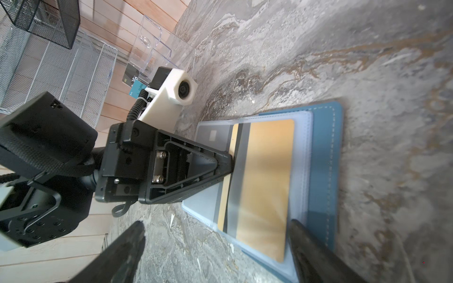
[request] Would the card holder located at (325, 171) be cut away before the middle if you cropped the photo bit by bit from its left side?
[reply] no
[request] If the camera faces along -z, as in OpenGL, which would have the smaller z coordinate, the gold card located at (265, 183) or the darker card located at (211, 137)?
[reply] the darker card
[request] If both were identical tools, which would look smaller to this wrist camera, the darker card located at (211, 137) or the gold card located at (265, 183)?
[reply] the darker card
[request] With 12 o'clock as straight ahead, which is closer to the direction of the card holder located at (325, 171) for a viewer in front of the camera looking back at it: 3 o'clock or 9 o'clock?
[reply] 9 o'clock
